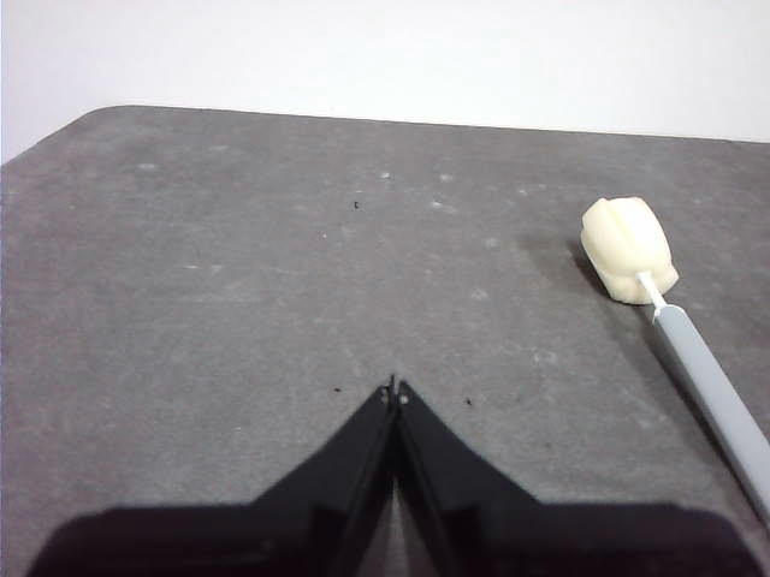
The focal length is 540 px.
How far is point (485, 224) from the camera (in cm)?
49.0
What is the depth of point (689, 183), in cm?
61.1
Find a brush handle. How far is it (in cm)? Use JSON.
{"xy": [744, 444], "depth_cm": 26.5}
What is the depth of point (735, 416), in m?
0.28
